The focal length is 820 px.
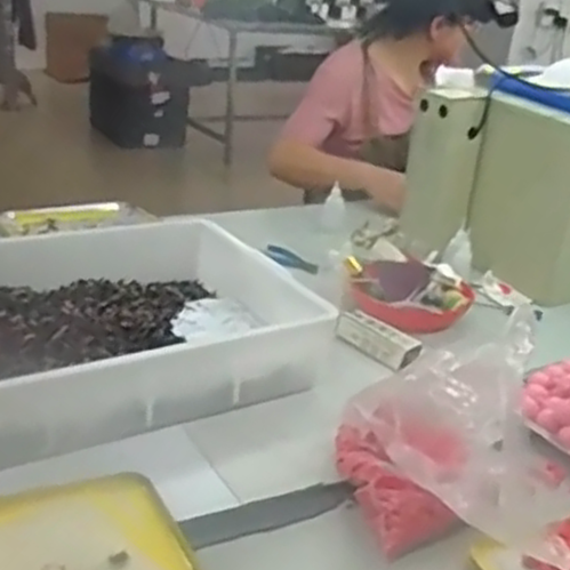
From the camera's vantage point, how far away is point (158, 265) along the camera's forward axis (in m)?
1.160

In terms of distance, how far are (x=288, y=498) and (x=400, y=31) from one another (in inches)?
48.95

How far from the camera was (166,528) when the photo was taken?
28.35 inches

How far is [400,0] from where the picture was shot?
1.782m

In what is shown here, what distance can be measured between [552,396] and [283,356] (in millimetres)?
321

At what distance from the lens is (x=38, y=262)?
1057mm

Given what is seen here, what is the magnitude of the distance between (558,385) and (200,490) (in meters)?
0.470

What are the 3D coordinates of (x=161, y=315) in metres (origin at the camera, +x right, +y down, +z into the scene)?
(-0.162, 0.042, 1.092)

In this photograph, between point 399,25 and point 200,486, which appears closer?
point 200,486

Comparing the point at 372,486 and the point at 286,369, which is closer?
the point at 372,486

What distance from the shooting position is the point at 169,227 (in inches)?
45.86

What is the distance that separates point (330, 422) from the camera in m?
0.931

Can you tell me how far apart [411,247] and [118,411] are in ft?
2.425

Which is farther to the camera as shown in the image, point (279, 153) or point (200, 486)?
point (279, 153)

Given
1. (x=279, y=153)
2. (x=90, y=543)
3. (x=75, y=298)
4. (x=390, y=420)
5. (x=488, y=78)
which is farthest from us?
(x=279, y=153)

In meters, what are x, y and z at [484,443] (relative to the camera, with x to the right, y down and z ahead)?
(0.166, 0.132, 0.671)

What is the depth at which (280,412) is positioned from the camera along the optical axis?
944 mm

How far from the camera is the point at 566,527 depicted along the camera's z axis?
77.1cm

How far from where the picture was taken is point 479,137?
134.3 centimetres

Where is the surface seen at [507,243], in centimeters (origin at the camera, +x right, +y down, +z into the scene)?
(36.3, -6.5, 134.5)

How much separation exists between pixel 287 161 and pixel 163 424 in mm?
879

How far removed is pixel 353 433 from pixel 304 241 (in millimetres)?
675

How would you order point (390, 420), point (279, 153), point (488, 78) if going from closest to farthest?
1. point (390, 420)
2. point (488, 78)
3. point (279, 153)
